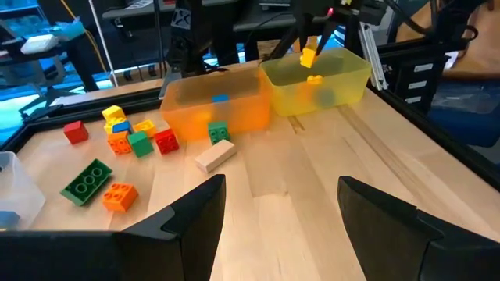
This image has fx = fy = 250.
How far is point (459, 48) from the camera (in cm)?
59.1
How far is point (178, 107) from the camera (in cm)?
48.4
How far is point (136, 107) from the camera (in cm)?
55.5
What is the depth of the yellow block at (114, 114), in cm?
50.0
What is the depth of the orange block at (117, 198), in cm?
32.0
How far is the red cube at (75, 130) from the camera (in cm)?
50.0
